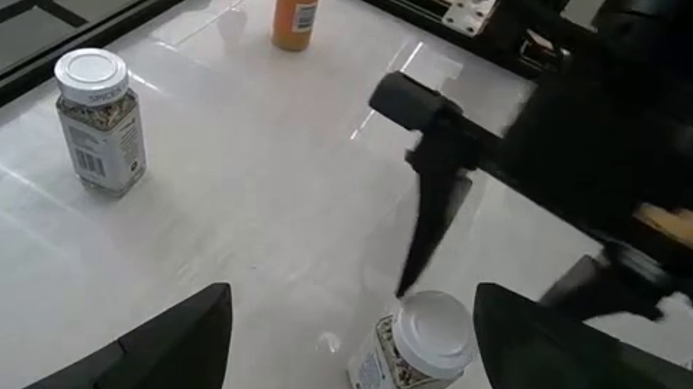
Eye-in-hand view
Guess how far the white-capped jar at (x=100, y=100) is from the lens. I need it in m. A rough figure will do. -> 0.30 m.
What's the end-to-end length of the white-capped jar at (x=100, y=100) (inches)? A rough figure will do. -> 4 in.
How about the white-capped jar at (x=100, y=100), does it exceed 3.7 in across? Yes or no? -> No.
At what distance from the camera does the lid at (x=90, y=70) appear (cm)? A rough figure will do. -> 30 cm.
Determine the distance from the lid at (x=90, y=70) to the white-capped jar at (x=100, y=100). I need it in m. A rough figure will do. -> 0.02 m.
